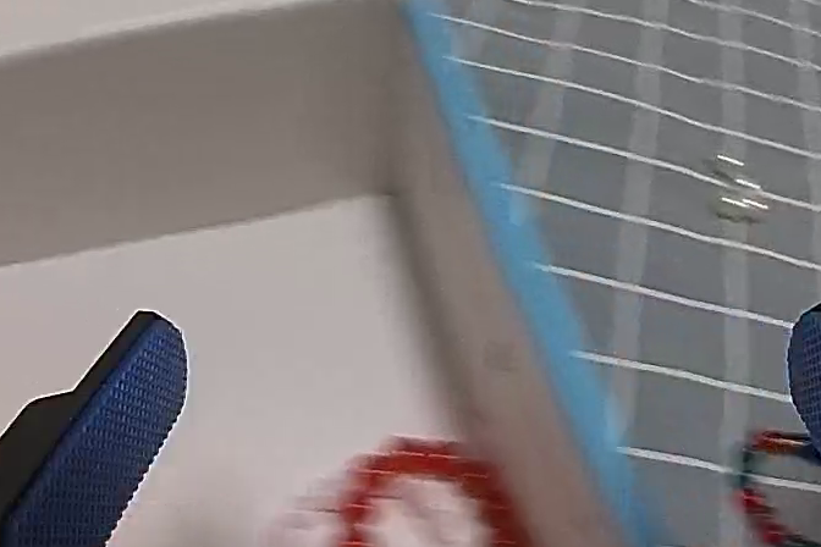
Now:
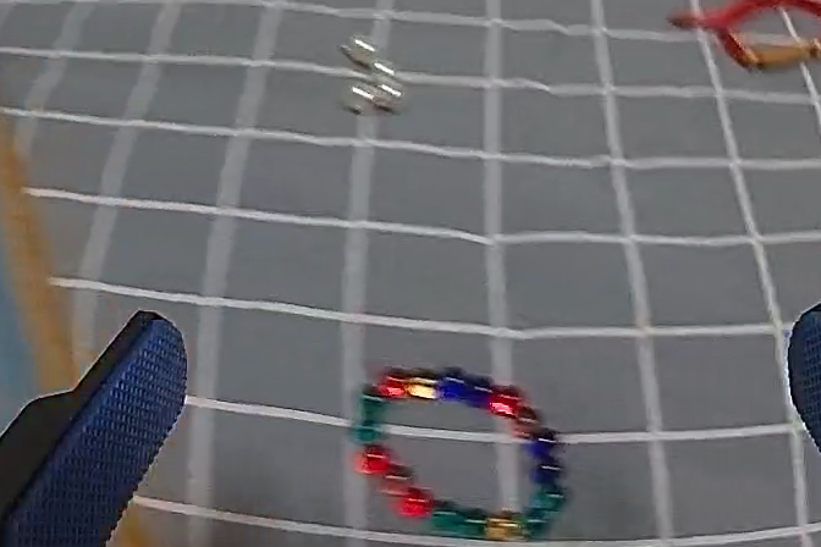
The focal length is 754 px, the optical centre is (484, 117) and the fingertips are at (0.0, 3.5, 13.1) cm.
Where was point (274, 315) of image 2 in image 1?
[676, 380]
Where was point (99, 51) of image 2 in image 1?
[485, 116]
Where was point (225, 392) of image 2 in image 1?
[637, 440]
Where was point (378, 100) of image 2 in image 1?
[747, 212]
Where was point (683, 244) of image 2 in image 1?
out of view
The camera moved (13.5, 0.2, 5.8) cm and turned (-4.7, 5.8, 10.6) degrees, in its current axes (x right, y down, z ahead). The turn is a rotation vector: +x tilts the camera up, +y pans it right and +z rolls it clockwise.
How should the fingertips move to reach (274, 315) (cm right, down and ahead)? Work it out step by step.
In image 1: (676, 380)
Lens distortion: too large to triangulate
Depth by eye ≈ 24.1 cm
Right of the camera ≈ -7.1 cm
Down from the camera ≈ 6.7 cm
Offset = (right, down, depth) − fingertips = (-7.1, 6.7, 24.1) − (0.0, 3.5, 13.1) = (-7.1, 3.2, 11.0) cm
Between the fingers? no
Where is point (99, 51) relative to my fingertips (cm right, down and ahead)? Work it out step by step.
In image 1: (485, 116)
Lens distortion: too large to triangulate
Depth by eye ≈ 30.9 cm
Right of the camera ≈ -17.5 cm
Down from the camera ≈ -3.0 cm
Offset = (right, down, depth) − fingertips = (-17.5, -3.0, 30.9) − (0.0, 3.5, 13.1) = (-17.5, -6.5, 17.8) cm
Between the fingers? no
